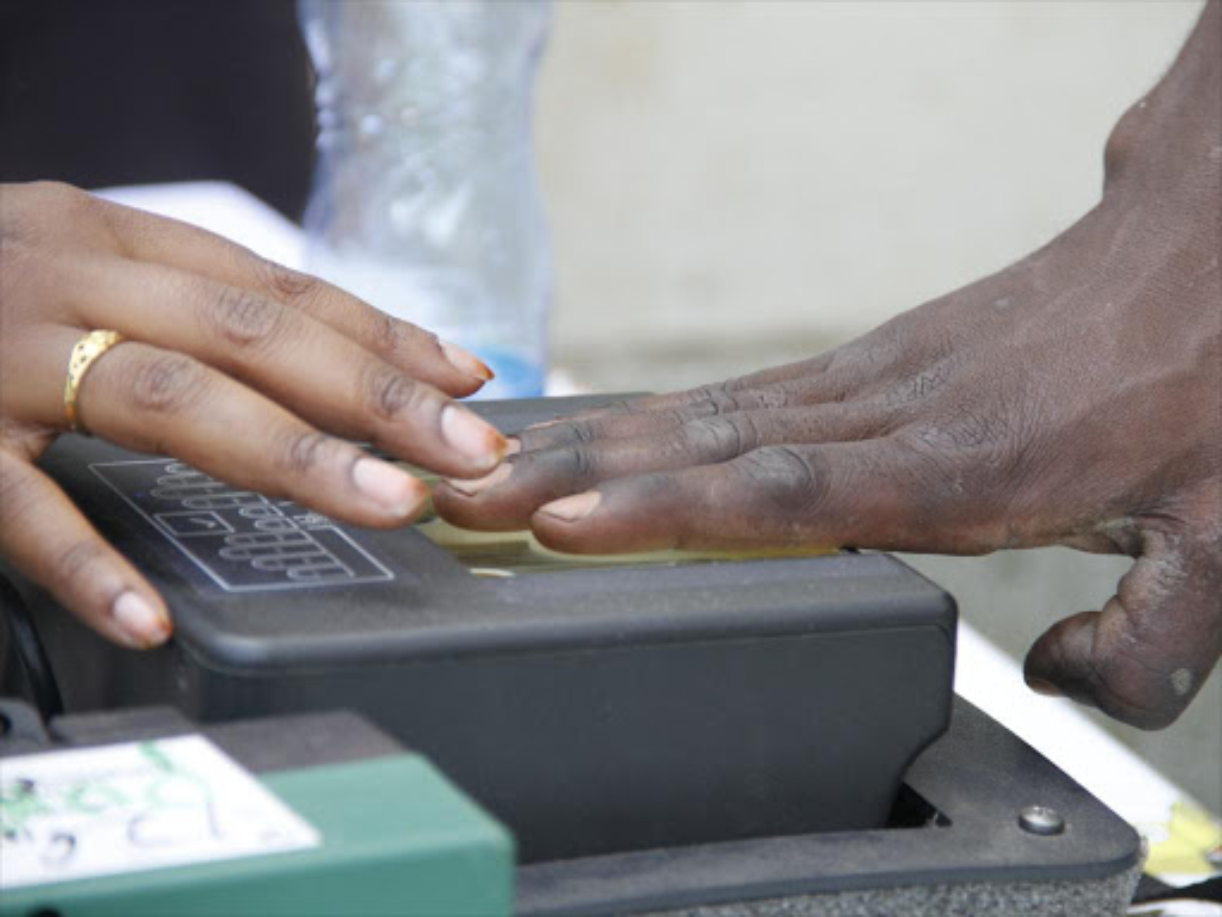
the glass scanner platen seen at (545, 557)–the gold ring seen at (82, 368) distance: 9.1 centimeters
depth to the surface at (442, 693): 46.1 centimeters
the surface at (927, 662) z-depth: 49.2 centimeters
estimated 3D distance, the surface at (46, 531) to the surface at (927, 662): 15.5 centimeters
the surface at (500, 770) camera distance: 46.8 centimeters
